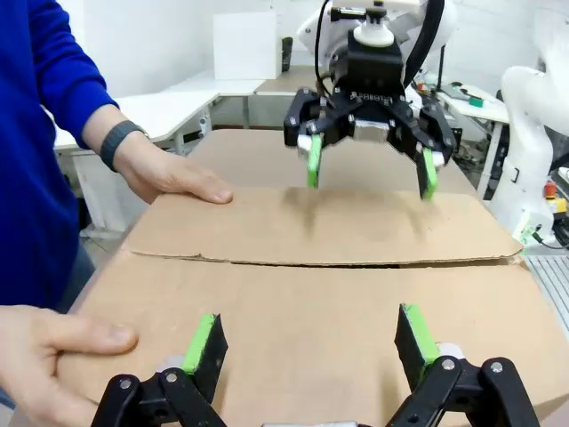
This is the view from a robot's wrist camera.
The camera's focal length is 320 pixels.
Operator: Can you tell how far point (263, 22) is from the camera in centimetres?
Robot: 166.4 centimetres
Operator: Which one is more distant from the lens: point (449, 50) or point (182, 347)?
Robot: point (449, 50)
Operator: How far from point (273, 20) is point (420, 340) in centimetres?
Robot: 196.5 centimetres
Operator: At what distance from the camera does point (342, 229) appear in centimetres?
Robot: 27.4 centimetres
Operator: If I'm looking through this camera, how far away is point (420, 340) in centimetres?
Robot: 10.6 centimetres
